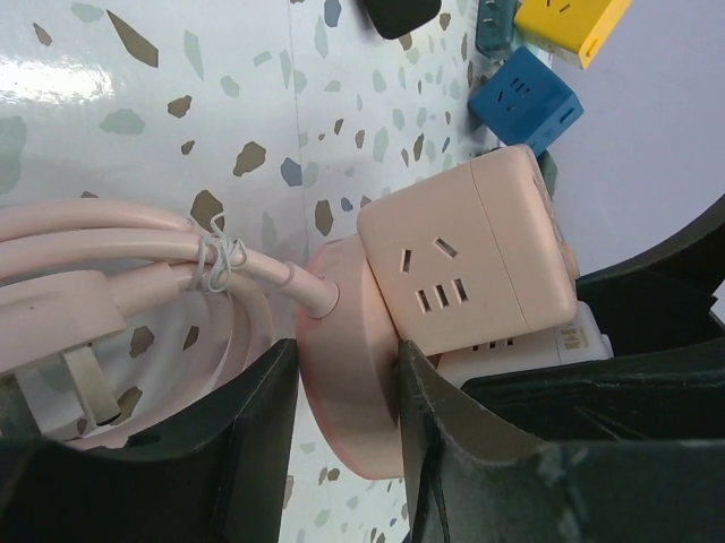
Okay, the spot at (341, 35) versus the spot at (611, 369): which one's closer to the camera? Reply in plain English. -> That's the spot at (611, 369).
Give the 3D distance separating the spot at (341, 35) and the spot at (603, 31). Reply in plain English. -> I'd say 0.239 m.
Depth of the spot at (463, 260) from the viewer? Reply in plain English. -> Approximately 0.130 m.
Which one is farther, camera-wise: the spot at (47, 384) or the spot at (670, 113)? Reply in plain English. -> Farther: the spot at (670, 113)
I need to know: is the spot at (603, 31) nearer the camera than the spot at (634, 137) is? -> yes
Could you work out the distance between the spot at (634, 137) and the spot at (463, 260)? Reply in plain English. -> 0.587 m or so.
